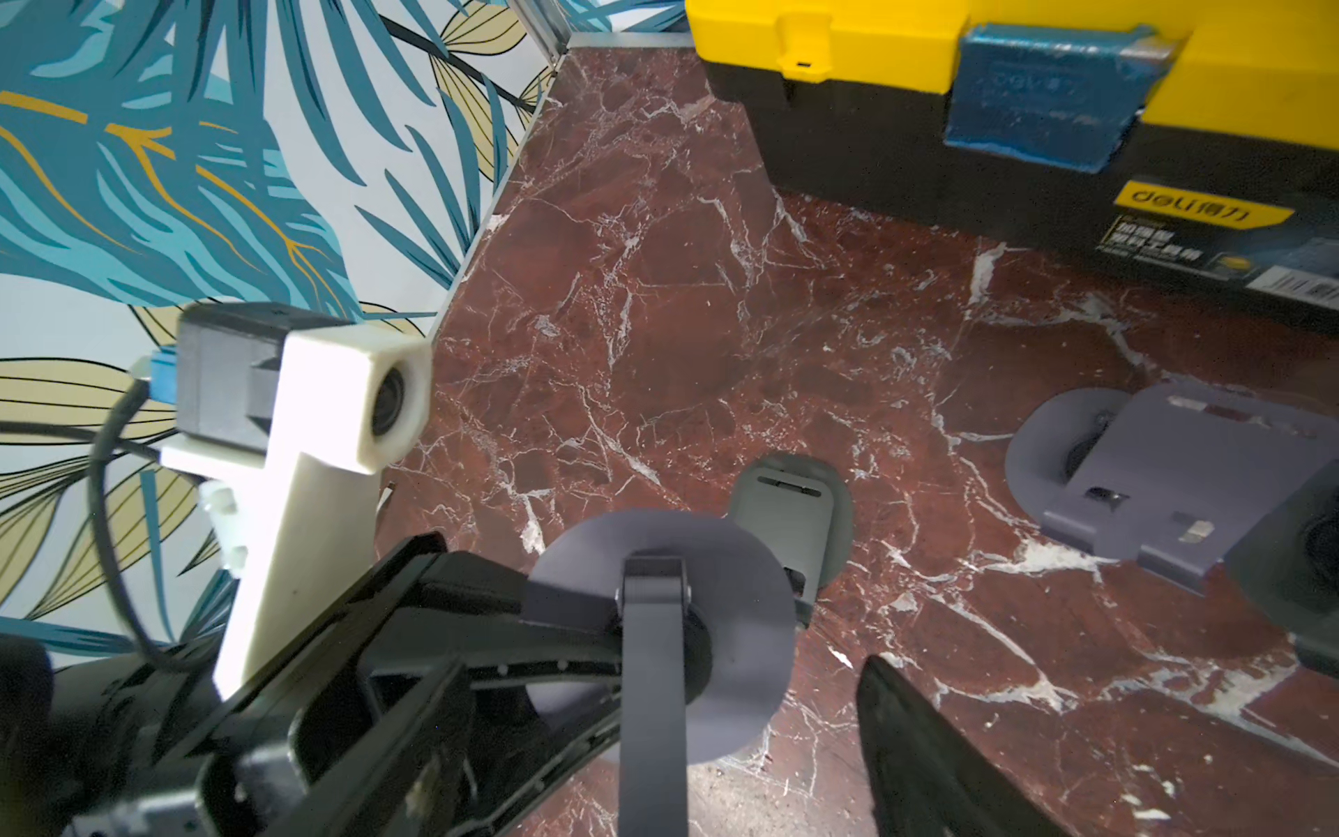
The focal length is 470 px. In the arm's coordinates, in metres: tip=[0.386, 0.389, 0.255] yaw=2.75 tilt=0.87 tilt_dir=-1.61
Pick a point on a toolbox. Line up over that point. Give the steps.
Toolbox: at (1118, 134)
Where the gripper would land: (725, 652)
Offset right in the picture ≈ 0.153 m
Offset up in the picture ≈ 0.175 m
Picture right, in the arm's axes = (cos(yaw), sin(yaw)) = (cos(2.75), sin(2.75)) = (-0.924, 0.382)
Picture up, in the arm's axes = (-sin(yaw), cos(yaw)) = (-0.382, -0.924)
Move = offset right * picture right + offset up * picture up = 0.153 * (-0.924, 0.382) + 0.175 * (-0.382, -0.924) = (-0.208, -0.103) m
Target = tip + move = (0.386, 0.389) + (-0.208, -0.103) = (0.178, 0.286) m
Distance to move = sqrt((-0.208)^2 + (-0.103)^2) = 0.232 m
Lined up before the move (within 0.02 m)? 0.232 >= 0.02, so no
